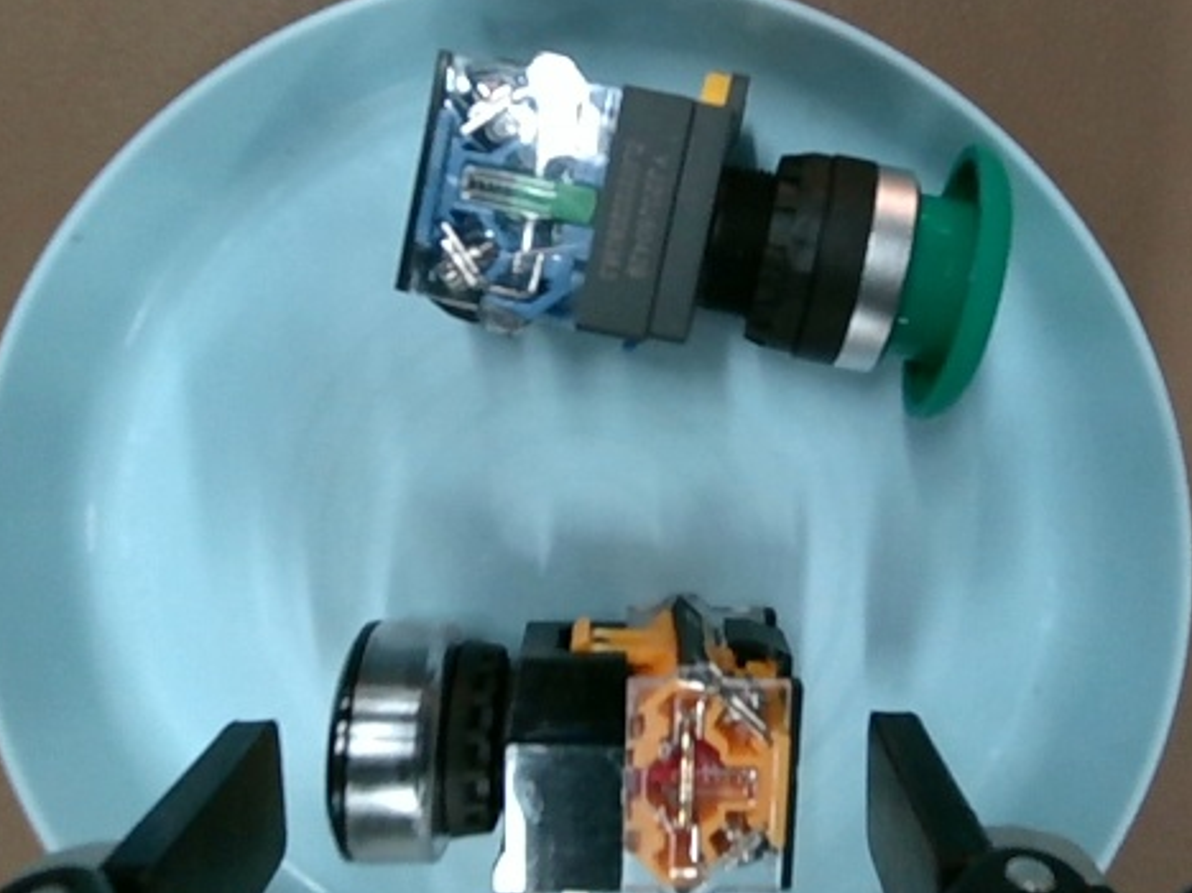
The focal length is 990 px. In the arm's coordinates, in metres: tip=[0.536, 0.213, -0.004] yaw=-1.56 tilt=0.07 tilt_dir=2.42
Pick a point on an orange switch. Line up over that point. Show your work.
Orange switch: pixel (585, 774)
Going straight down, the gripper lands at: (581, 737)
Gap right in the picture ≈ 0.004 m
Gap up in the picture ≈ 0.007 m (as if seen from straight overhead; perspective puts the point's pixel below the landing spot)
Picture right, in the arm's axes = (cos(yaw), sin(yaw)) = (cos(-1.56), sin(-1.56)) = (0.011, -1.000)
Picture up, in the arm's axes = (-sin(yaw), cos(yaw)) = (1.000, 0.011)
Move = gap right * picture right + gap up * picture up = 0.004 * (0.011, -1.000) + 0.007 * (1.000, 0.011) = (0.007, -0.004) m
Goal = tip + move = (0.536, 0.213) + (0.007, -0.004) = (0.543, 0.209) m
Distance to move = sqrt(0.007^2 + (-0.004)^2) = 0.008 m
Lined up already (within 0.02 m)? 0.008 < 0.02, so yes
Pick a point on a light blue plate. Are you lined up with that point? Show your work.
Light blue plate: pixel (154, 506)
Going straight down, the gripper lands at: (581, 737)
Gap right in the picture ≈ -0.071 m
Gap up in the picture ≈ 0.039 m
Picture right, in the arm's axes = (cos(yaw), sin(yaw)) = (cos(-1.56), sin(-1.56)) = (0.011, -1.000)
Picture up, in the arm's axes = (-sin(yaw), cos(yaw)) = (1.000, 0.011)
Move = gap right * picture right + gap up * picture up = -0.071 * (0.011, -1.000) + 0.039 * (1.000, 0.011) = (0.038, 0.071) m
Goal = tip + move = (0.536, 0.213) + (0.038, 0.071) = (0.574, 0.284) m
Distance to move = sqrt(0.038^2 + 0.071^2) = 0.081 m
Lined up (within 0.02 m)? 0.081 >= 0.02, so no
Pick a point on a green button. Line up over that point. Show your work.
Green button: pixel (687, 228)
Going straight down, the gripper lands at: (581, 737)
Gap right in the picture ≈ 0.019 m
Gap up in the picture ≈ 0.084 m
Picture right, in the arm's axes = (cos(yaw), sin(yaw)) = (cos(-1.56), sin(-1.56)) = (0.011, -1.000)
Picture up, in the arm's axes = (-sin(yaw), cos(yaw)) = (1.000, 0.011)
Move = gap right * picture right + gap up * picture up = 0.019 * (0.011, -1.000) + 0.084 * (1.000, 0.011) = (0.084, -0.018) m
Goal = tip + move = (0.536, 0.213) + (0.084, -0.018) = (0.620, 0.195) m
Distance to move = sqrt(0.084^2 + (-0.018)^2) = 0.086 m
Lined up already (within 0.02 m)? 0.086 >= 0.02, so no
